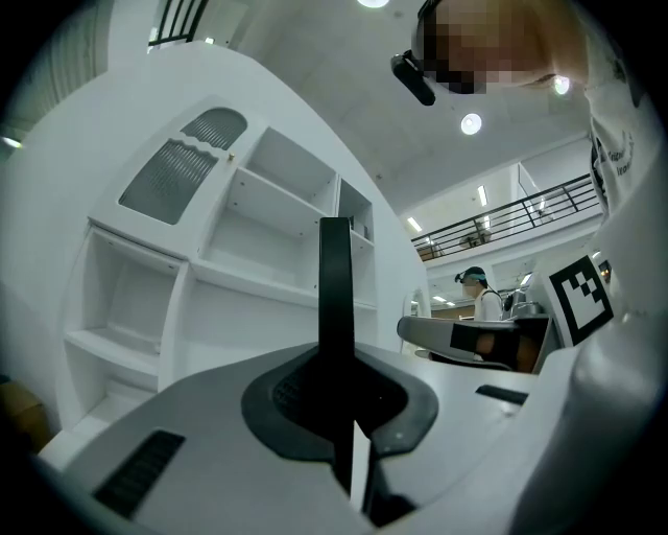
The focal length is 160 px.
### i need the depth for pixel column 353, row 175
[1] 5.7 m
[2] 1.4 m
[3] 3.6 m
[4] 2.3 m
2

### Ranking pixel column 209, row 325 and pixel column 363, row 159 by distance from the camera, which comes out farther?
[1] pixel column 363, row 159
[2] pixel column 209, row 325
1

### How far from the camera would you say pixel column 261, row 246 is?
[1] 0.7 m
[2] 0.4 m
[3] 1.0 m
1

